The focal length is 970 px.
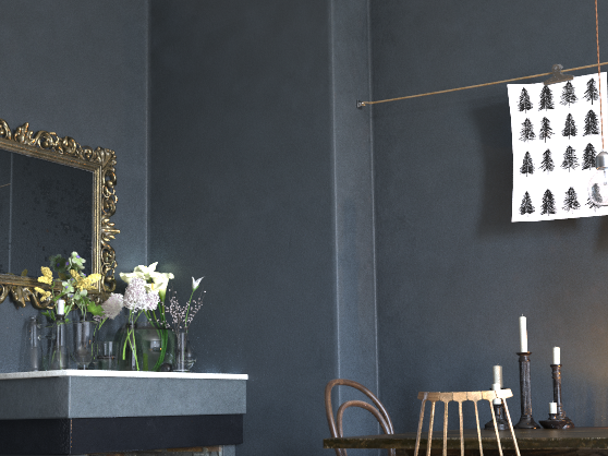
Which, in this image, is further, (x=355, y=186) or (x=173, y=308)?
(x=173, y=308)

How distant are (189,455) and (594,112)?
2238 mm

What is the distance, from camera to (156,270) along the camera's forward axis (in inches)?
184

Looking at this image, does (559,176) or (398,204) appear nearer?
(559,176)

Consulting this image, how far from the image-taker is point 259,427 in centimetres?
417

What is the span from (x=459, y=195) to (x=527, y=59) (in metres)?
0.62

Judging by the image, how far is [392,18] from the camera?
4.43 m

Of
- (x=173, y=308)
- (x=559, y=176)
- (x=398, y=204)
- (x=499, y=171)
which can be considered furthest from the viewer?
(x=173, y=308)

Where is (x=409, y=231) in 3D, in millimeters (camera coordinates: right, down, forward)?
(460, 17, 4213)

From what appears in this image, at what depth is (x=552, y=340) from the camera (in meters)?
3.75

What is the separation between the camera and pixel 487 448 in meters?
2.52

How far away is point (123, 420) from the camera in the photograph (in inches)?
144

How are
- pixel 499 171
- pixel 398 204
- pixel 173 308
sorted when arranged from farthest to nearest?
pixel 173 308, pixel 398 204, pixel 499 171

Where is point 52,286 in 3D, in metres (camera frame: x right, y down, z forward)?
(-1.04, 0.24, 4.07)

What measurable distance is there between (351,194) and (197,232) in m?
0.79

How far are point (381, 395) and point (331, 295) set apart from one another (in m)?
0.52

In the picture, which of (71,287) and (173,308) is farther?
(173,308)

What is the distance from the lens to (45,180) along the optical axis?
13.9ft

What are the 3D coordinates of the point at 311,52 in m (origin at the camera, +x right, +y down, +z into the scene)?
(0.03, -0.76, 4.29)

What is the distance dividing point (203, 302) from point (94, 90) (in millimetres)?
1103

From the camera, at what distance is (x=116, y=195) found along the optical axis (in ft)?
14.9

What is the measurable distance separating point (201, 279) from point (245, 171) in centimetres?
53

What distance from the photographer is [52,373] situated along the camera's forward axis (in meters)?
3.50
